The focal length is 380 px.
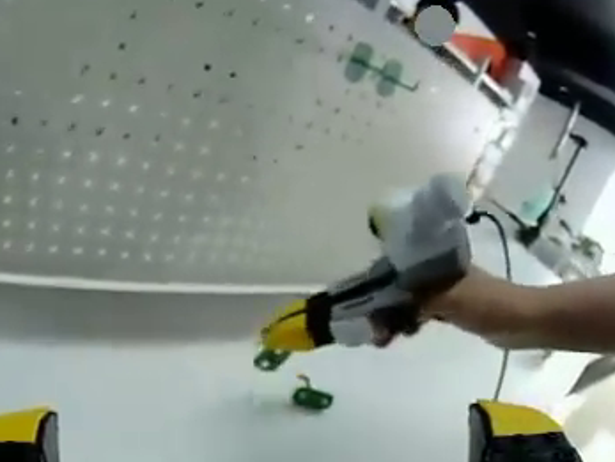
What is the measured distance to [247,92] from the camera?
0.333 metres

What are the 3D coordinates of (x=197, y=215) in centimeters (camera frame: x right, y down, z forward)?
(-11.5, -1.7, 38.3)

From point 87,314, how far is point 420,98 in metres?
0.463

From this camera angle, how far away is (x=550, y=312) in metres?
0.245

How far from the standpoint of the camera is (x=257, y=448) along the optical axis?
0.293m

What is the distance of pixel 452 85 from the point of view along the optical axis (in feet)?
1.528

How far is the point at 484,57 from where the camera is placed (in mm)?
3455

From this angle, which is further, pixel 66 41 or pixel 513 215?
pixel 513 215

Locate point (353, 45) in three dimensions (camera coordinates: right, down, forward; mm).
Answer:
(52, -193, 358)

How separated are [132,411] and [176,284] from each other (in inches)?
7.10

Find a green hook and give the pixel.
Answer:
[272, 360]

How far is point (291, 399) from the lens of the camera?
0.363m

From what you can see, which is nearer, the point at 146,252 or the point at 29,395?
the point at 29,395

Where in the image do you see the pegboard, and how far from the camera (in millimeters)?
(183, 123), 318 millimeters

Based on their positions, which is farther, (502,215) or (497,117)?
(502,215)

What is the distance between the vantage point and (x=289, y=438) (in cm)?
31.8

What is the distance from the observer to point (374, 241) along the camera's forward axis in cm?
56.9

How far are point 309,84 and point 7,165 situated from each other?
0.297 meters

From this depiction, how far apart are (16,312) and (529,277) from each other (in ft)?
5.111
